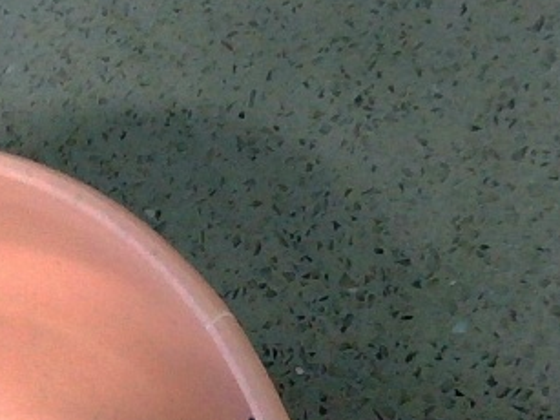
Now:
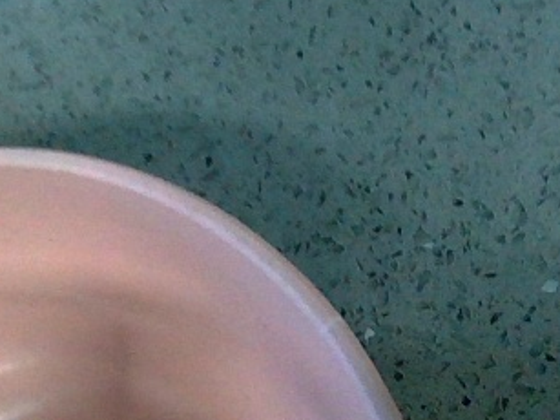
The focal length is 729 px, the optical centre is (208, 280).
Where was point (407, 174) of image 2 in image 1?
[334, 224]
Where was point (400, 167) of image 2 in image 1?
[328, 218]
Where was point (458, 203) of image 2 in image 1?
[379, 251]
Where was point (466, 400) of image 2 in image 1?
out of view
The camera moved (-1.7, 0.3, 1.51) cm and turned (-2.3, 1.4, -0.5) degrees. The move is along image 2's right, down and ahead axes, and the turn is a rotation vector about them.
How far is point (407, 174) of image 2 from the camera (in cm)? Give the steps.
In image 1: (334, 224)
Lens distortion: small
Corrected for the turn = (334, 224) rotated by (2.3, -1.4, 0.5) degrees = (317, 196)
Disparity in x = 317 − 407 = -90 px
Pixels from centre = 317 − 208 = 109 px
Depth = (focal length × move right − pixels from centre × move ahead) / disparity = (729 × (-1.7) − 109 × 1.51) / (-90) = (-1239.3 − 164.59) / (-90) = -1403.89 / (-90) = 15.6 cm
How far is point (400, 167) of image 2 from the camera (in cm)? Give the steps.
In image 1: (328, 218)
Lens distortion: small
Corrected for the turn = (328, 218) rotated by (2.3, -1.4, 0.5) degrees = (311, 190)
Disparity in x = 311 − 400 = -89 px
Pixels from centre = 311 − 208 = 103 px
Depth = (focal length × move right − pixels from centre × move ahead) / disparity = (729 × (-1.7) − 103 × 1.51) / (-89) = (-1239.3 − 155.53) / (-89) = -1394.83 / (-89) = 15.7 cm
